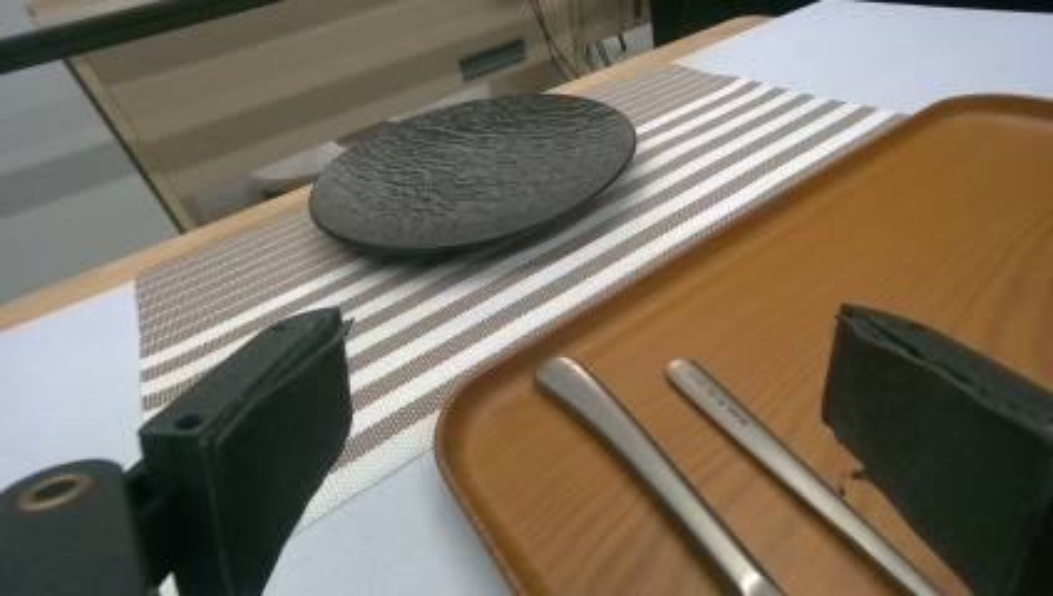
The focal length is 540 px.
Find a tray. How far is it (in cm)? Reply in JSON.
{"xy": [907, 234], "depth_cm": 24.3}
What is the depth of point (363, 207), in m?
0.330
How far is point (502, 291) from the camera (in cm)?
26.4
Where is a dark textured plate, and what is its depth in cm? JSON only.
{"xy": [480, 170], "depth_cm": 35.8}
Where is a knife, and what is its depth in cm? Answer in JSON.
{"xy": [567, 383], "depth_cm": 20.0}
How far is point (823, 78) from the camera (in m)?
0.409
